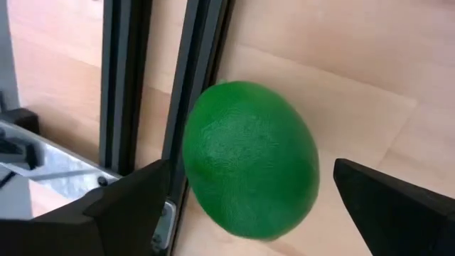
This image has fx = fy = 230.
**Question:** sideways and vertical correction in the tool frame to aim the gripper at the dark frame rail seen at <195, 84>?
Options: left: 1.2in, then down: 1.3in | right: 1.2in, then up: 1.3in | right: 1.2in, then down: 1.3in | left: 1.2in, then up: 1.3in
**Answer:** left: 1.2in, then up: 1.3in

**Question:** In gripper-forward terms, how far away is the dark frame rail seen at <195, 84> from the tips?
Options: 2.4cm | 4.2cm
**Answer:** 4.2cm

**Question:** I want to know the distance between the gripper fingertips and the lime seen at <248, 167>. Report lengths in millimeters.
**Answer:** 15mm

